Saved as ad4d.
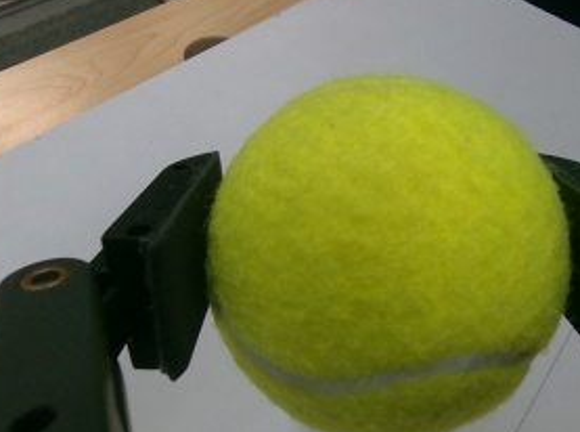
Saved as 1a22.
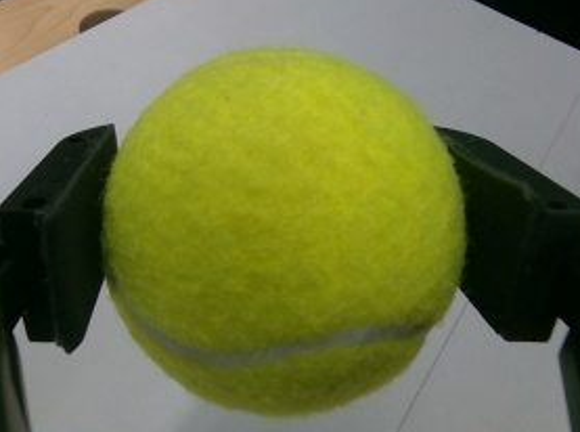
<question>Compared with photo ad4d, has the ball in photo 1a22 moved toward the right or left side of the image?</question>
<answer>Left.</answer>
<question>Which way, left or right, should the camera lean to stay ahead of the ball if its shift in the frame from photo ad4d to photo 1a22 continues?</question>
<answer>Left.</answer>
